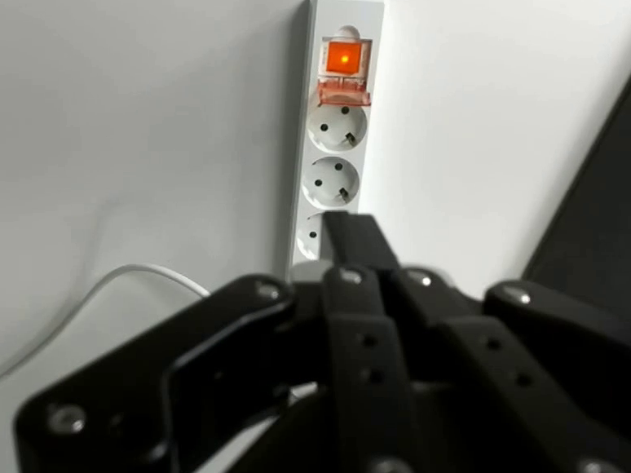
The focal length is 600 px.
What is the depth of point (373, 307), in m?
0.115
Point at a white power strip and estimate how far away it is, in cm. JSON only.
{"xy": [347, 15], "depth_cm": 38.1}
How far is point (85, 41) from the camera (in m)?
0.432
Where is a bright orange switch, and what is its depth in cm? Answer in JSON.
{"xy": [343, 51], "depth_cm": 39.4}
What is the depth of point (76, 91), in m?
0.445
